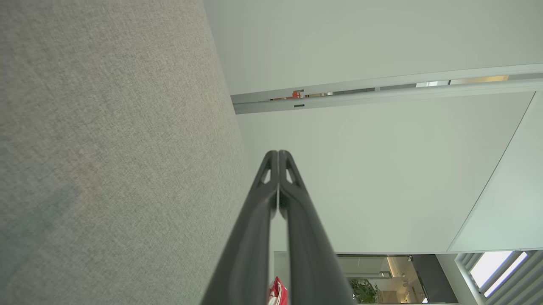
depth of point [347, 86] roughly 63.4 centimetres
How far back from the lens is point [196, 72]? roughly 27.8 centimetres
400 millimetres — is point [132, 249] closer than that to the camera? yes
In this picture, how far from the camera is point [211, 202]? roughly 28.3 centimetres
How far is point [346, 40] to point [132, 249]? roughly 63.4 centimetres
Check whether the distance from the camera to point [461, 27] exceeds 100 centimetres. no
